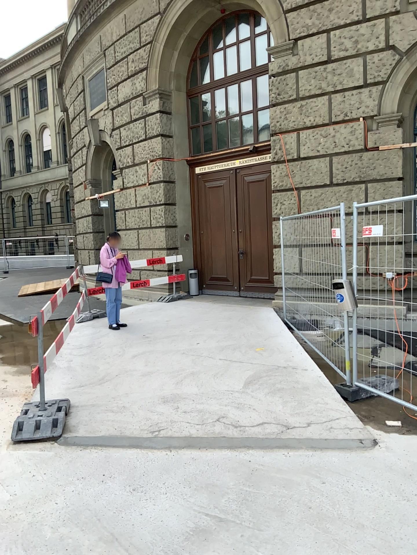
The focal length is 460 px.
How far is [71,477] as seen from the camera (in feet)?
10.3

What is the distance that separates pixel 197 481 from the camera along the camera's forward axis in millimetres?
3043

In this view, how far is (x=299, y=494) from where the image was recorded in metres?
2.87

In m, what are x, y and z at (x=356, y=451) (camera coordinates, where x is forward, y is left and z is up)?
(3.45, -1.10, -1.31)

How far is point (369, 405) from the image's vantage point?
4.43 m

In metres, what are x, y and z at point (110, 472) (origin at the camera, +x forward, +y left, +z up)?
(3.20, 0.68, -1.36)

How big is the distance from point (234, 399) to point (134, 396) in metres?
0.99

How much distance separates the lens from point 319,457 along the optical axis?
3.37 meters

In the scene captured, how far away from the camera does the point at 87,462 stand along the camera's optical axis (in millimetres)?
3381

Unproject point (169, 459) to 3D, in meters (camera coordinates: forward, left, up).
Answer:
(3.39, 0.29, -1.35)

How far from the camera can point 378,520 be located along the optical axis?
8.48 ft

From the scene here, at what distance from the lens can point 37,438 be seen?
3721 millimetres

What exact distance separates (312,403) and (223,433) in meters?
1.04

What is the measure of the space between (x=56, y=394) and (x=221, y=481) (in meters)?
2.34

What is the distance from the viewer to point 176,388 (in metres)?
4.84
